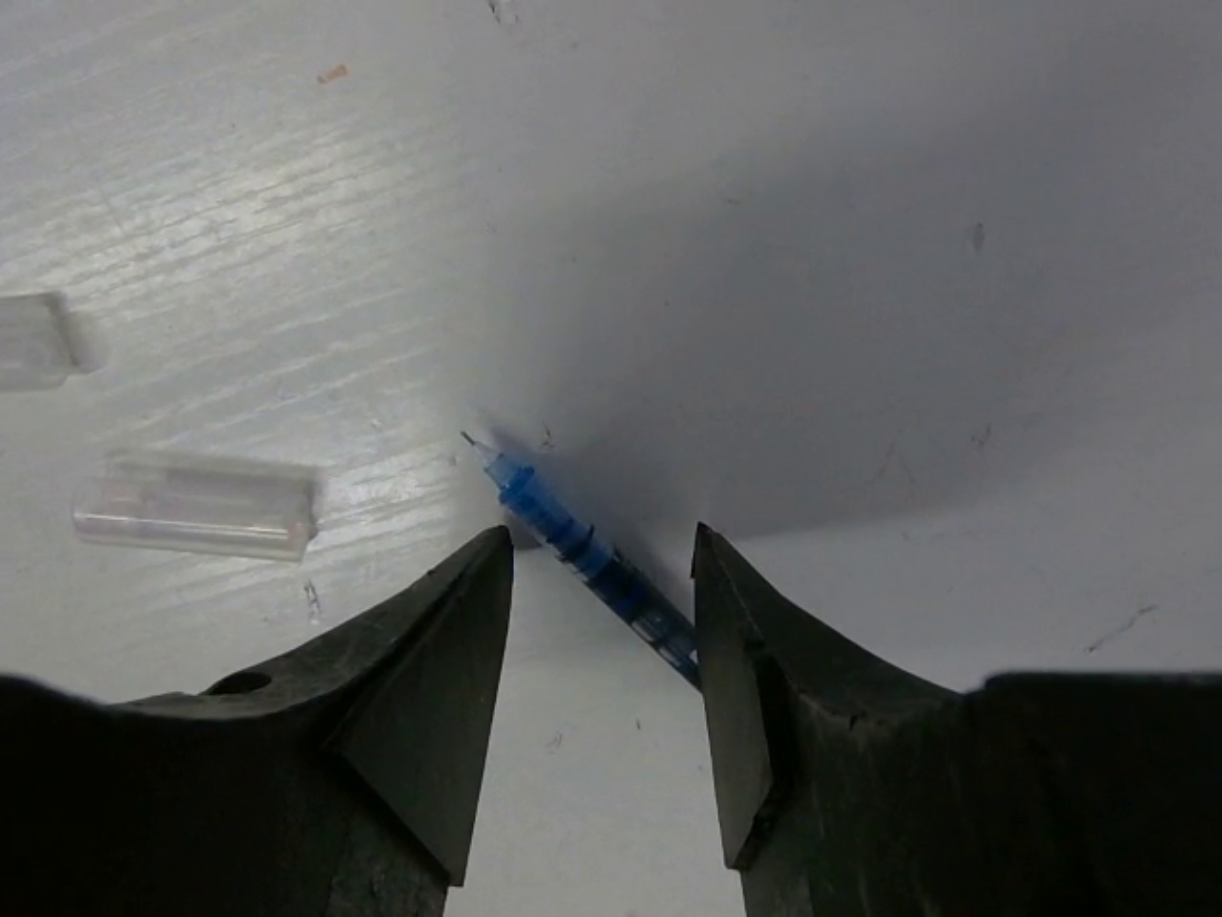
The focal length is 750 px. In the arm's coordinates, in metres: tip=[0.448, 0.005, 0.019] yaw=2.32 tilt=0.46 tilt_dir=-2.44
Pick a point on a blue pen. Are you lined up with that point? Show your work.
Blue pen: pixel (587, 554)
Where the gripper would land: (599, 540)
Error right in the picture ≈ -0.003 m
Error up in the picture ≈ -0.003 m
Picture right, in the arm's axes = (cos(yaw), sin(yaw)) = (cos(2.32), sin(2.32)) = (-0.681, 0.732)
Picture up, in the arm's axes = (-sin(yaw), cos(yaw)) = (-0.732, -0.681)
Move = error right * picture right + error up * picture up = -0.003 * (-0.681, 0.732) + (-0.003) * (-0.732, -0.681) = (0.004, 0.000) m
Goal = tip + move = (0.448, 0.005) + (0.004, 0.000) = (0.452, 0.005) m
Distance to move = sqrt(0.004^2 + 0.000^2) = 0.004 m
Lined up (within 0.02 m)? 0.004 < 0.02, so yes
